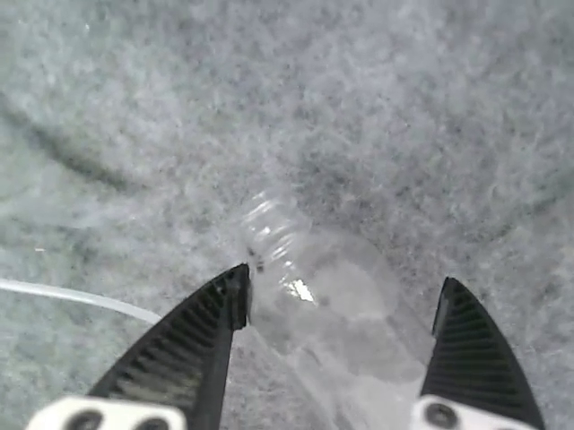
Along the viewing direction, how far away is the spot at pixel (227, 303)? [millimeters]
Looks like 112 mm.
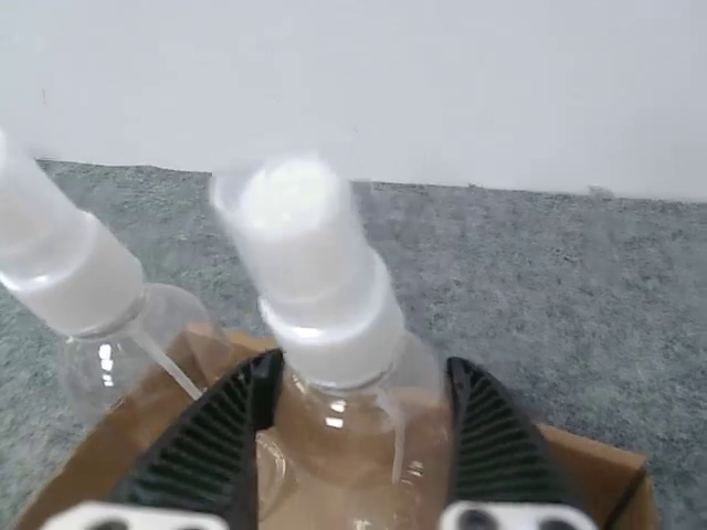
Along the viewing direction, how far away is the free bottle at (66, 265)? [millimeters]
Looks like 97 mm.
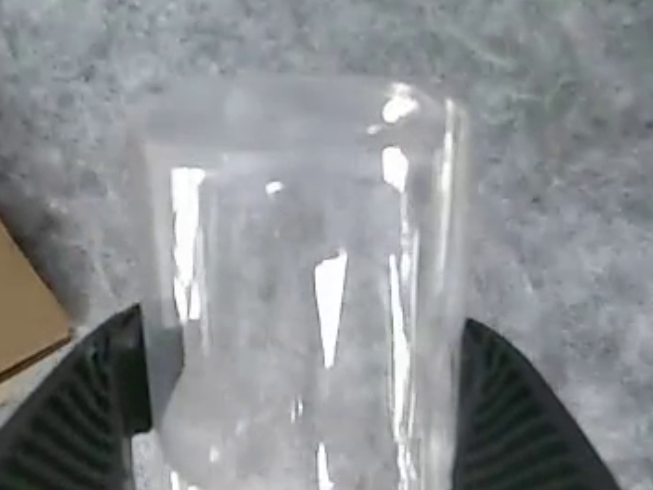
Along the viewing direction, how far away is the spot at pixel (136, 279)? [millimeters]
Looks like 185 mm.
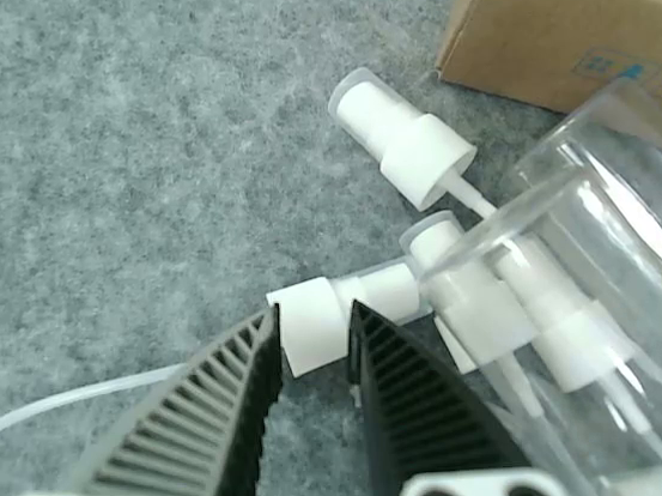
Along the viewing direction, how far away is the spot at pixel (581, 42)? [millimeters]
Looks like 149 mm.
